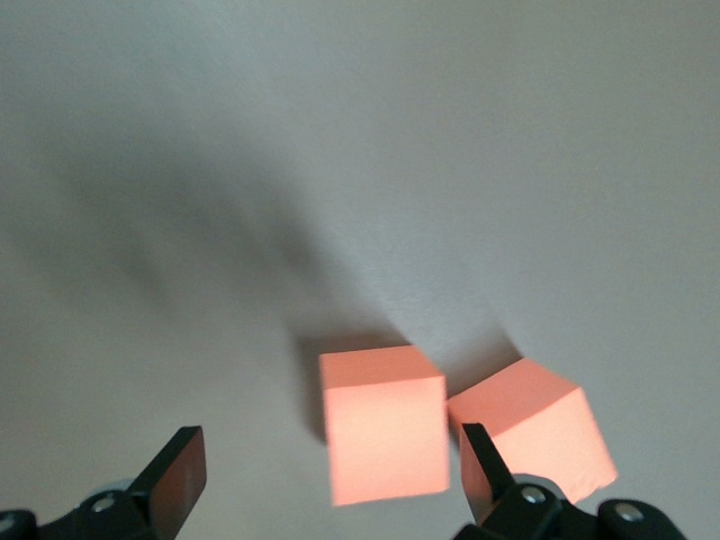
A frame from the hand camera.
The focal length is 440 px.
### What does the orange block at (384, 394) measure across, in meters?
I'd say 0.062 m.

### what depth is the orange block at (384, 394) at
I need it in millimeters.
Its depth is about 220 mm.

